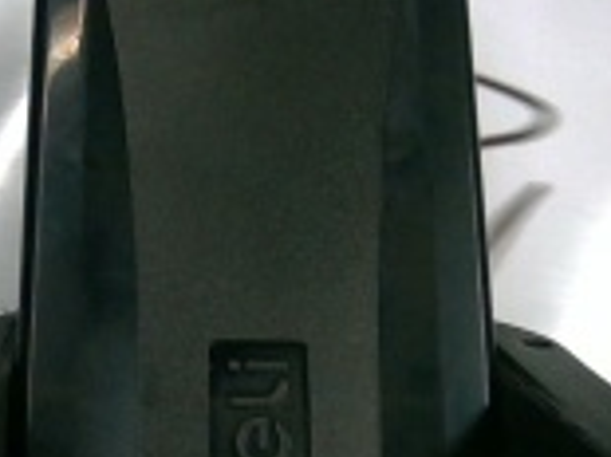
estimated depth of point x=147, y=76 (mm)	84
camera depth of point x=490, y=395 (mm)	81
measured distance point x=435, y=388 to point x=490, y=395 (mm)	5
